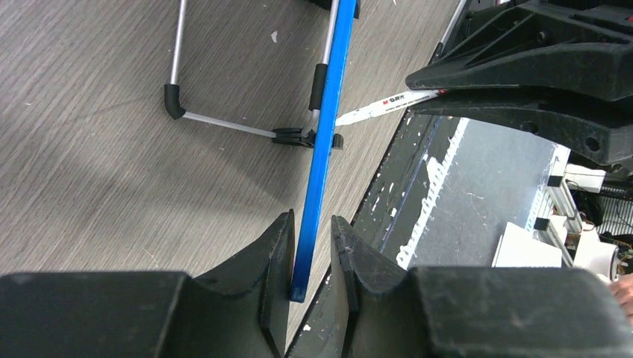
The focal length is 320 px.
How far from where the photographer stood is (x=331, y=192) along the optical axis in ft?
1.173

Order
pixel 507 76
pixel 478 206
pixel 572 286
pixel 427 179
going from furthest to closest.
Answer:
pixel 478 206 → pixel 427 179 → pixel 507 76 → pixel 572 286

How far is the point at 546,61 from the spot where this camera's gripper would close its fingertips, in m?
0.136

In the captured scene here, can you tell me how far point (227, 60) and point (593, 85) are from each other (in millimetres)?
247

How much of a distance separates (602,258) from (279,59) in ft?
3.393

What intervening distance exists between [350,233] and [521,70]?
5.23 inches

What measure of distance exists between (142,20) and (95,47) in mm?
39

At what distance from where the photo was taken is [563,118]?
163mm

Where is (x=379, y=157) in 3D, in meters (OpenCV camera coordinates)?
(0.079, -0.029, 0.400)

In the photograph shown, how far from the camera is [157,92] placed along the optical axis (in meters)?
0.245

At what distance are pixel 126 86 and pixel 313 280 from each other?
0.254 meters

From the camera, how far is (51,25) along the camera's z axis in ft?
0.671

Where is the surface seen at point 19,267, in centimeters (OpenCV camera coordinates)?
(-19.0, 5.5, 20.5)

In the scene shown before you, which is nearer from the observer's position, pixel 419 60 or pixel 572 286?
pixel 572 286

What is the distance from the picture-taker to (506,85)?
177 millimetres

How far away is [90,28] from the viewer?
21.6 centimetres

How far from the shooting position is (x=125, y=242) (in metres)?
0.240

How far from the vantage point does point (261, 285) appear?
67 millimetres

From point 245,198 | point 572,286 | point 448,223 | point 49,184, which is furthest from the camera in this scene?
point 448,223

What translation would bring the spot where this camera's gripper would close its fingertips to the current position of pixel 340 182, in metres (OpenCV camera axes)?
(0.030, -0.016, 0.216)

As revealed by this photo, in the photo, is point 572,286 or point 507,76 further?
point 507,76

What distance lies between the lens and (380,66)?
388 mm

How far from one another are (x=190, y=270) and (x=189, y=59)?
0.570 feet

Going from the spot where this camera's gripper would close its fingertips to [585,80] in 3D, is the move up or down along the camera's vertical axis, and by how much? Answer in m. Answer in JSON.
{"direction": "up", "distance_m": 0.063}

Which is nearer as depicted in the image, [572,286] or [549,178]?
[572,286]

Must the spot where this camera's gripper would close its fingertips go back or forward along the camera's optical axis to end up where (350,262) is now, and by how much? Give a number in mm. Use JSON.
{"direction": "back", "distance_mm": 64}

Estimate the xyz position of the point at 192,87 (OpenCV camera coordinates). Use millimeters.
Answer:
(-100, -76, 259)
